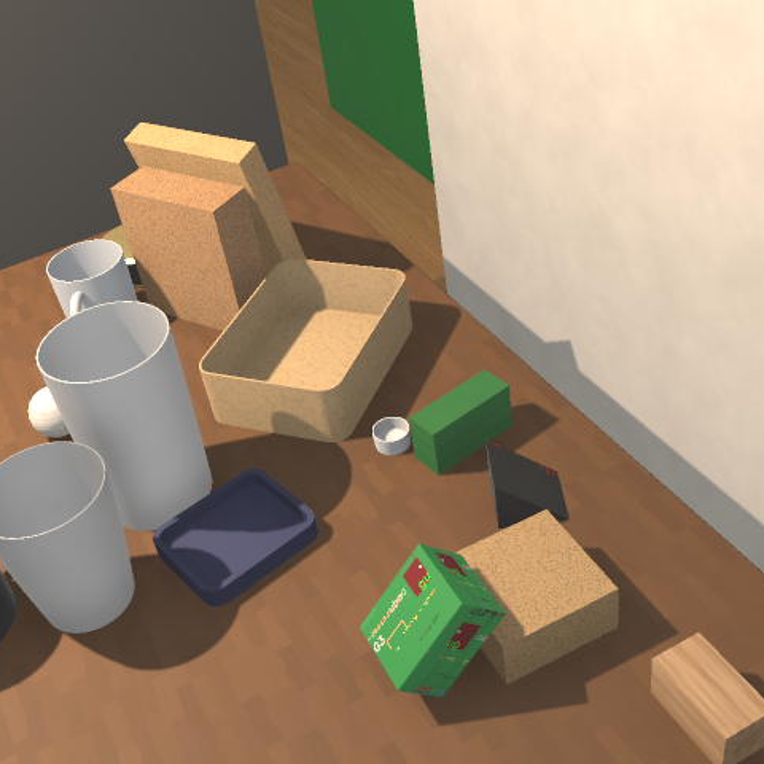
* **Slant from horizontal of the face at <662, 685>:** 89°
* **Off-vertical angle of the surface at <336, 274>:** 0°
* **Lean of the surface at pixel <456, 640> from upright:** 0°
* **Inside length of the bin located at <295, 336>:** 17.0 cm
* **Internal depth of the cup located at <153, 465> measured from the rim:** 14.9 cm
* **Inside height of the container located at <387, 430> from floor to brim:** 1.2 cm
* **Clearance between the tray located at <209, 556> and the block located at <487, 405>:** 10.0 cm
